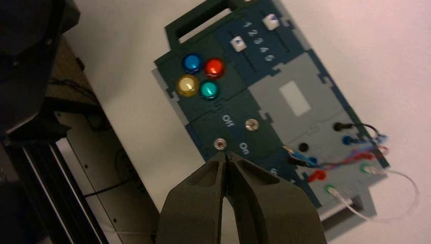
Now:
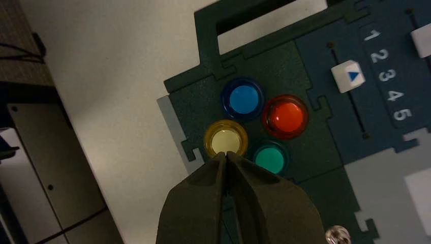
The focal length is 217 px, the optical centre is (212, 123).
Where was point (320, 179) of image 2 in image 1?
[237, 96]
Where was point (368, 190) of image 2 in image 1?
[262, 98]
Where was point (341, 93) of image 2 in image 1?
[237, 52]
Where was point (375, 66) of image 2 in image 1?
[251, 38]
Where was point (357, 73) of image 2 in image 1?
[239, 40]
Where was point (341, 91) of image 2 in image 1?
[237, 51]
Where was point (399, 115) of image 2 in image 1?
[268, 58]
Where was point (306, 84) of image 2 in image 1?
[221, 51]
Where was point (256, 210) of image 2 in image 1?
on the gripper
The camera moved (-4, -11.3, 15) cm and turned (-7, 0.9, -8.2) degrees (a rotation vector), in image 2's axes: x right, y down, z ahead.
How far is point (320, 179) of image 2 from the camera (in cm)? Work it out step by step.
In image 1: (237, 96)
Lens distortion: small
Corrected for the turn = (237, 96) rotated by (7, -0.9, 8.2) degrees = (240, 72)
Parallax in y = 72 - 179 = -107 px
Pixels from centre = 72 - 123 = -51 px
Depth = (focal length * move down - pixels from centre * move ahead) / parallax = (217 * (-11.3) - (-51) * 15) / (-107) = (-2452.1 - (-765)) / (-107) = -1687.1 / (-107) = 15.8 cm
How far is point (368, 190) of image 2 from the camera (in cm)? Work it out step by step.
In image 1: (262, 98)
Lens distortion: small
Corrected for the turn = (262, 98) rotated by (7, -0.9, 8.2) degrees = (264, 78)
Parallax in y = 78 - 190 = -112 px
Pixels from centre = 78 - 123 = -45 px
Depth = (focal length * move down - pixels from centre * move ahead) / parallax = (217 * (-11.3) - (-45) * 15) / (-112) = (-2452.1 - (-675)) / (-112) = -1777.1 / (-112) = 15.9 cm
